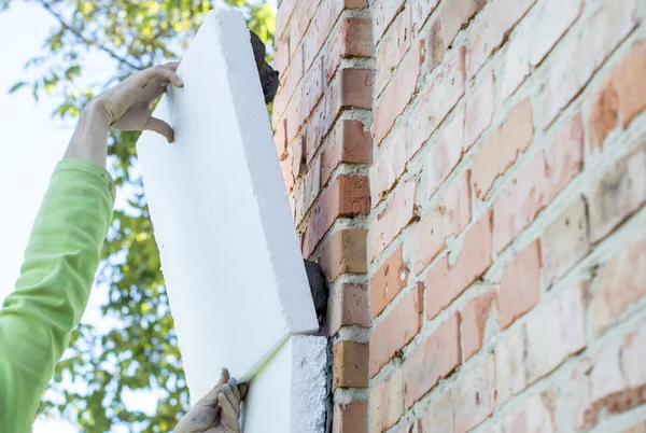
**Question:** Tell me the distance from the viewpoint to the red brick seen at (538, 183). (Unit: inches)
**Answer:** About 83.7 in.

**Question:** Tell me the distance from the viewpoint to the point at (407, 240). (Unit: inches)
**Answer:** About 100.1 in.

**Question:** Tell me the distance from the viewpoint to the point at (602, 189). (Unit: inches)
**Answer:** About 78.4 in.

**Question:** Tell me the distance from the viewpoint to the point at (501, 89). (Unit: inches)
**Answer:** About 89.1 in.

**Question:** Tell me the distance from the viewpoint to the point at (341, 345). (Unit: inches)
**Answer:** About 104.8 in.

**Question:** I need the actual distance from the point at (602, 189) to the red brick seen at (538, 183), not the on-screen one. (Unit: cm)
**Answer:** About 15.0 cm.

